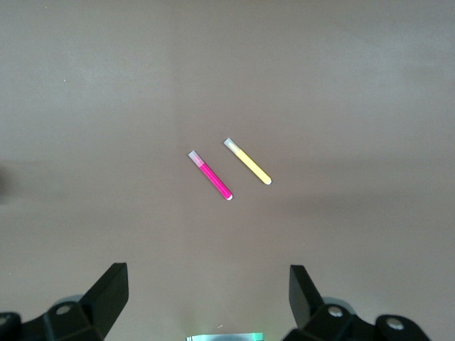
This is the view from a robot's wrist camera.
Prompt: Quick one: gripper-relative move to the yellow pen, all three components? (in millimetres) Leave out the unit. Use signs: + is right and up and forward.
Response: [39, 47, 420]

